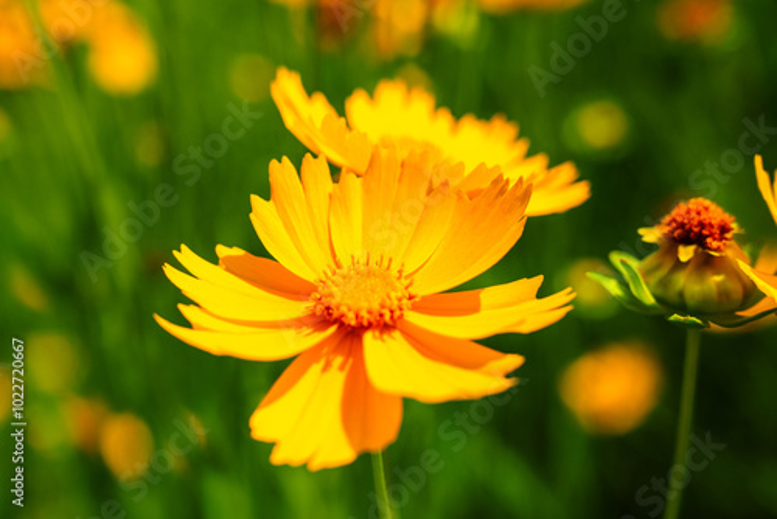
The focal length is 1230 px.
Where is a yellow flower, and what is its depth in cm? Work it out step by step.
Position in the image: (364, 302)
Edge pixels: (193, 345), (522, 227)
Span in the image = √((522 − 193)² + (345 − 227)²) = 350 px
Physical span ≈ 4.2 cm
Distance from the camera = focal length × physical span ÷ span in the image = 1230 × 4.2 ÷ 350 = 14.8 cm
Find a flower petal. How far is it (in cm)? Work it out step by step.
Position in the image: (252, 341)
Edge pixels: (157, 322), (334, 333)
Span in the image = √((334 − 157)² + (333 − 322)²) = 177 px
Physical span ≈ 2.0 cm
Distance from the camera = focal length × physical span ÷ span in the image = 1230 × 2.0 ÷ 177 = 13.9 cm
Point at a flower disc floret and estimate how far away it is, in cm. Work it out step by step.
Position in the image: (364, 296)
Edge pixels: (311, 297), (417, 296)
Span in the image = √((417 − 311)² + (297 − 296)²) = 106 px
Physical span ≈ 1.3 cm
Distance from the camera = focal length × physical span ÷ span in the image = 1230 × 1.3 ÷ 106 = 15.1 cm
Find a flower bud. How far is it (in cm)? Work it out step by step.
Position in the image: (696, 261)
Edge pixels: (673, 210), (721, 313)
Span in the image = √((721 − 673)² + (313 − 210)²) = 114 px
Physical span ≈ 1.4 cm
Distance from the camera = focal length × physical span ÷ span in the image = 1230 × 1.4 ÷ 114 = 15.1 cm
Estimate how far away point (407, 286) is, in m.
0.152
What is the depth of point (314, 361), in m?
0.143
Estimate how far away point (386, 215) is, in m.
0.153
